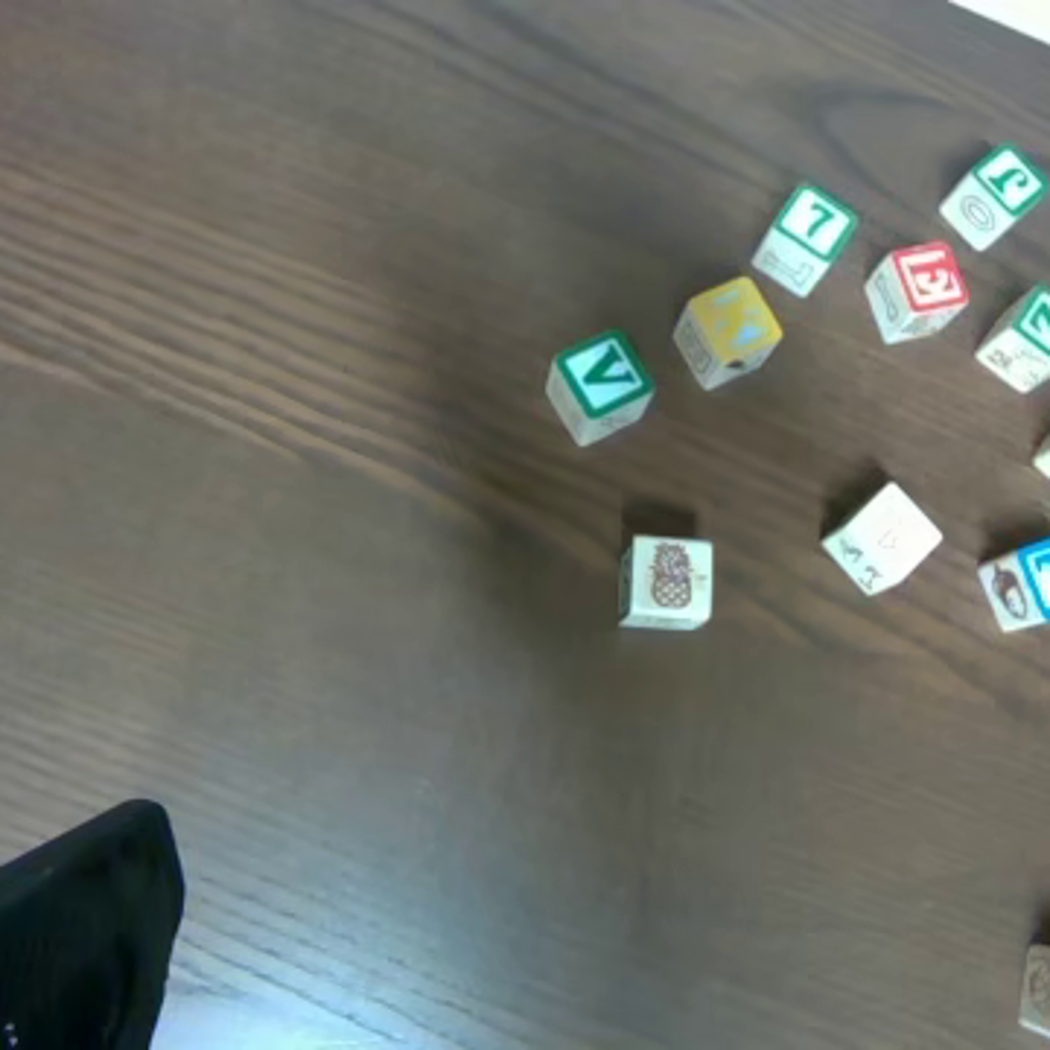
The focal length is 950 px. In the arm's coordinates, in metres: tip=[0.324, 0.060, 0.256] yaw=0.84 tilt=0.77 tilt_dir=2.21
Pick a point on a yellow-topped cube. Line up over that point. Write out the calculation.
Yellow-topped cube: pixel (727, 333)
Where the gripper would land: (478, 823)
Offset right in the picture ≈ 0.086 m
Offset up in the picture ≈ 0.190 m
Picture right, in the arm's axes = (cos(yaw), sin(yaw)) = (cos(0.84), sin(0.84)) = (0.667, 0.745)
Picture up, in the arm's axes = (-sin(yaw), cos(yaw)) = (-0.745, 0.667)
Move = offset right × picture right + offset up × picture up = 0.086 × (0.667, 0.745) + 0.190 × (-0.745, 0.667) = (-0.084, 0.191) m
Goal = tip + move = (0.324, 0.060) + (-0.084, 0.191) = (0.240, 0.251) m
Distance to move = √((-0.084)² + 0.191²) = 0.209 m
Lined up already (within 0.02 m)? 0.209 ≥ 0.02, so no
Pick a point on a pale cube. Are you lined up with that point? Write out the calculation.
Pale cube: pixel (885, 541)
Where the gripper would land: (478, 823)
Offset right in the picture ≈ 0.150 m
Offset up in the picture ≈ 0.107 m
Picture right, in the arm's axes = (cos(yaw), sin(yaw)) = (cos(0.84), sin(0.84)) = (0.667, 0.745)
Picture up, in the arm's axes = (-sin(yaw), cos(yaw)) = (-0.745, 0.667)
Move = offset right × picture right + offset up × picture up = 0.150 × (0.667, 0.745) + 0.107 × (-0.745, 0.667) = (0.020, 0.183) m
Goal = tip + move = (0.324, 0.060) + (0.020, 0.183) = (0.344, 0.243) m
Distance to move = √(0.020² + 0.183²) = 0.184 m
Lined up (within 0.02 m)? 0.184 ≥ 0.02, so no
